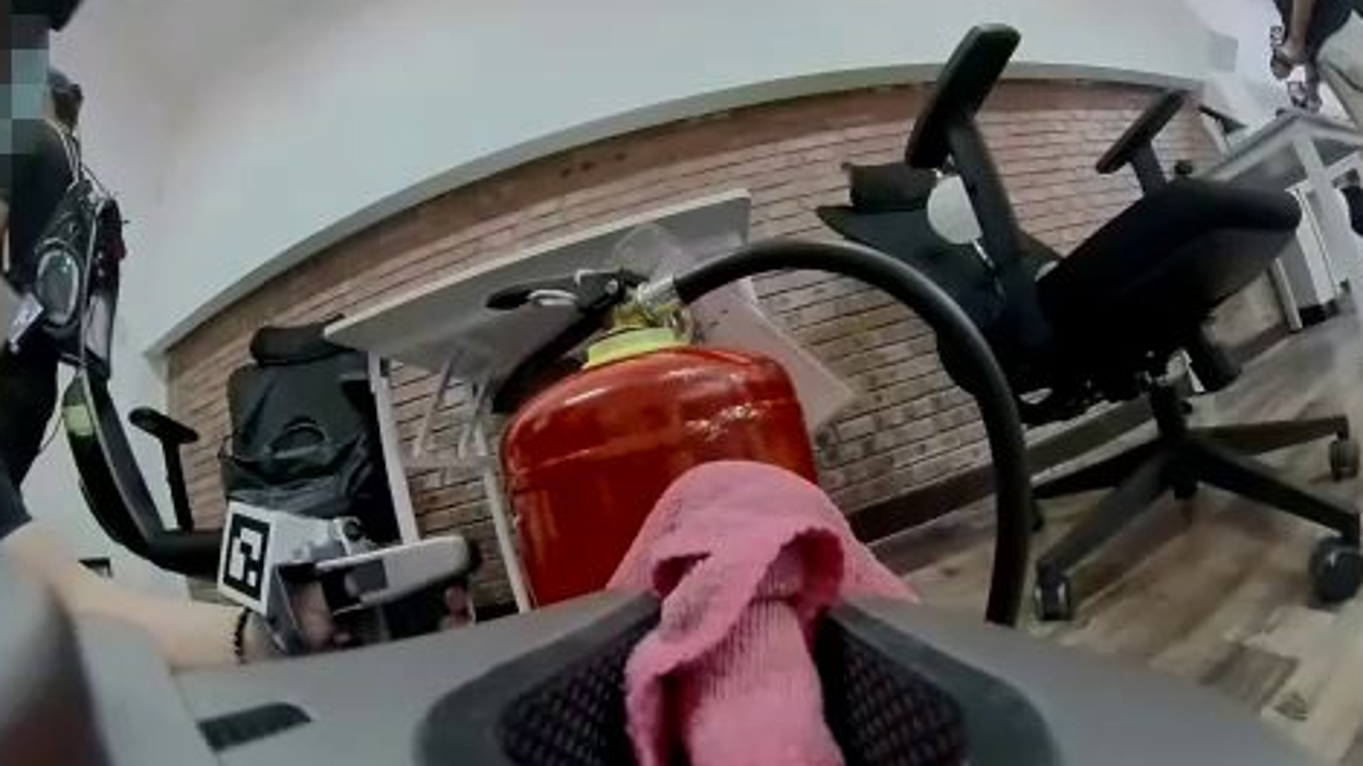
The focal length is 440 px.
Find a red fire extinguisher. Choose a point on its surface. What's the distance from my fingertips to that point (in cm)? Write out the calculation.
Where the fingertips would meet: pixel (714, 575), depth ~ 10.7 cm
Red fire extinguisher: pixel (656, 404), depth ~ 13.3 cm
Forward = object depth - fingertip depth = 13.3 - 10.7 = 2.6 cm
Right of the fingertips ~ -1.9 cm
Down from the fingertips ~ -4.2 cm
Total distance = sqrt(forward**2 + right**2 + down**2) = sqrt(2.6**2 + (-1.9)**2 + (-4.2)**2) = 5.3 cm
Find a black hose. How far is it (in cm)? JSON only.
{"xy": [877, 271], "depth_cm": 15.9}
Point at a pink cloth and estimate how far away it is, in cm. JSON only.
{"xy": [746, 555], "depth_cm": 9.5}
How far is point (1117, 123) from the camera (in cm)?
143.7
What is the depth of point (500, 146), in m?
1.246
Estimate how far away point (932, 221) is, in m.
0.849
